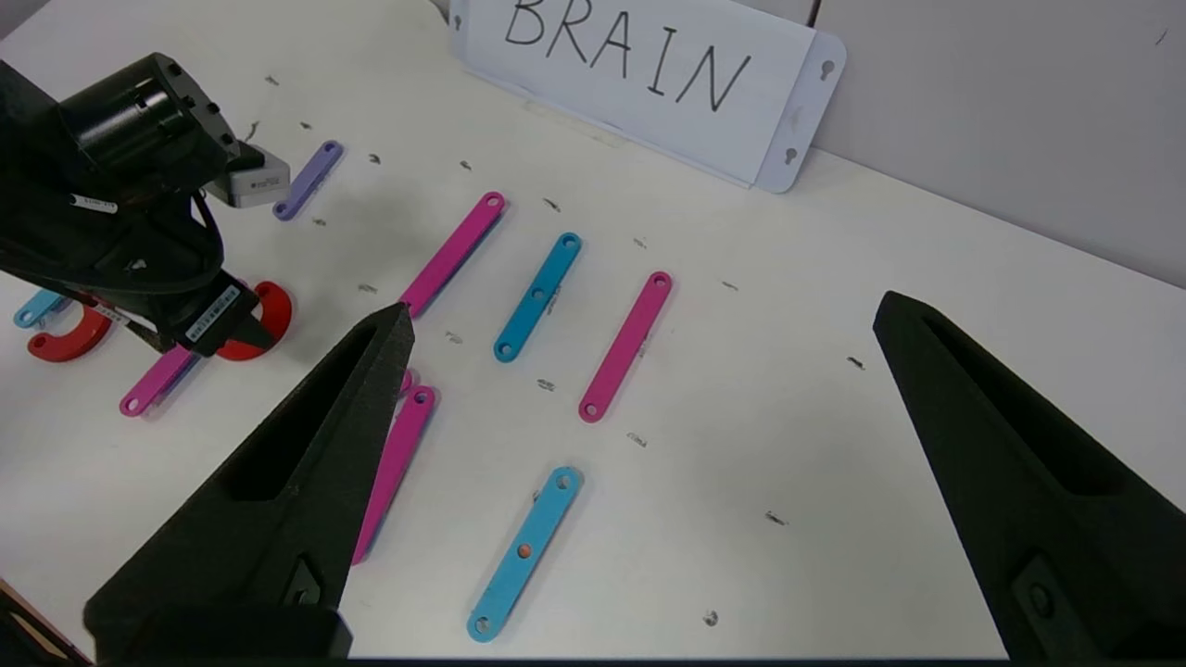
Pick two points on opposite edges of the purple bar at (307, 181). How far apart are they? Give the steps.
Actual size ≈ 8.7 cm
Edges: (278, 219), (338, 143)
Size in pixels = sqrt((338 - 278)^2 + (219 - 143)^2) = 97 px
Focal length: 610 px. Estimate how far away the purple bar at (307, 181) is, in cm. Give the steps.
Depth = focal length * actual size / size in pixels = 610 * 8.7 / 97 = 54.7 cm
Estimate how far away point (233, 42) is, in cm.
61.1
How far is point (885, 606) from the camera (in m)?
0.369
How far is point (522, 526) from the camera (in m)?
0.392
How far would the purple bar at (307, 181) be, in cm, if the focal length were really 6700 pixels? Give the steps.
Depth = focal length * actual size / size in pixels = 6700 * 8.7 / 97 = 600.9 cm
